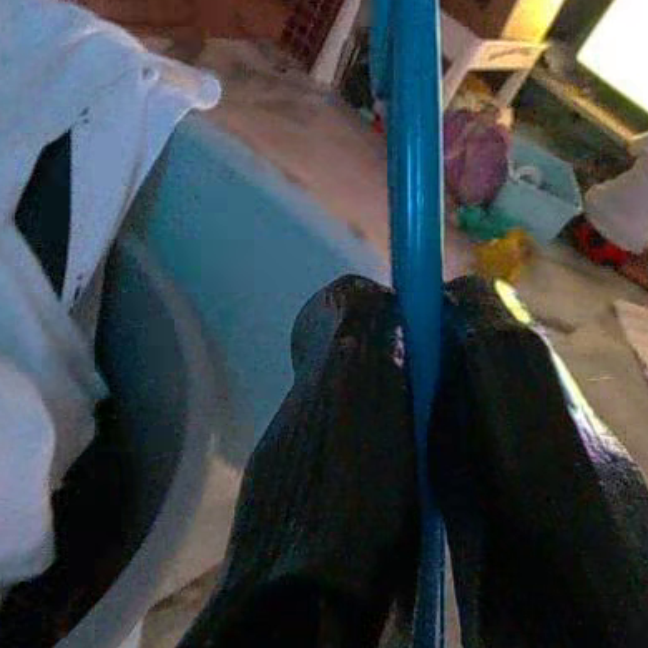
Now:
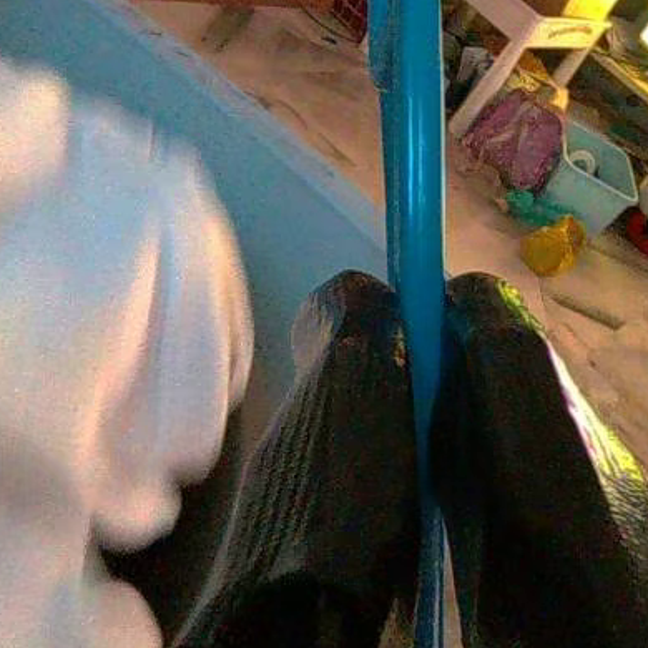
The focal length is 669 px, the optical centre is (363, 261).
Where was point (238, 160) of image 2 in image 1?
[186, 169]
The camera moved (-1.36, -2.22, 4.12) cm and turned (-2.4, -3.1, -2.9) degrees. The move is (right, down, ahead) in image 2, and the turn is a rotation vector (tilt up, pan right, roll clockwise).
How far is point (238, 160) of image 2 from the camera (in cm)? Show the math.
Same point in image 1: (186, 169)
Lens distortion: small
Without the rotation = (186, 169) rotated by (2.4, 3.1, 2.9) degrees = (229, 134)
Parallax in y = 134 - 160 = -26 px
Pixels from centre = 134 - 261 = -127 px
Depth = (focal length × move down - pixels from centre × move ahead) / parallax = (669 × (-2.22) - (-127) × 4.12) / (-26) = (-1485.18 - (-523.24)) / (-26) = -961.94 / (-26) = 37.0 cm
